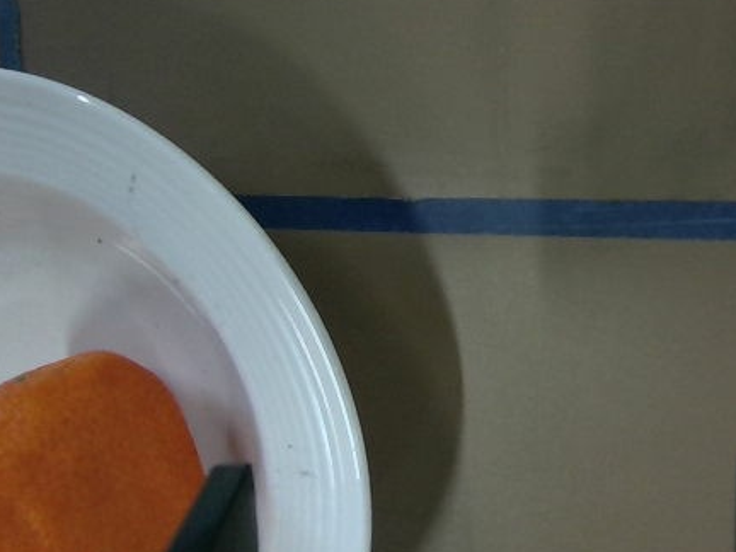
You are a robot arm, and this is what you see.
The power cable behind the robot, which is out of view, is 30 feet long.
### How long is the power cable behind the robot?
The power cable is 30 feet long.

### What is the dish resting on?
A tan surface with blue stripes

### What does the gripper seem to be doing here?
It seems to be reaching for or placing the orange item in the white dish.

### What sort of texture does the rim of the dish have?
The rim has fine raised rings running around it.

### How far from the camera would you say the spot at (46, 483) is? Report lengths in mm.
about 190 millimeters

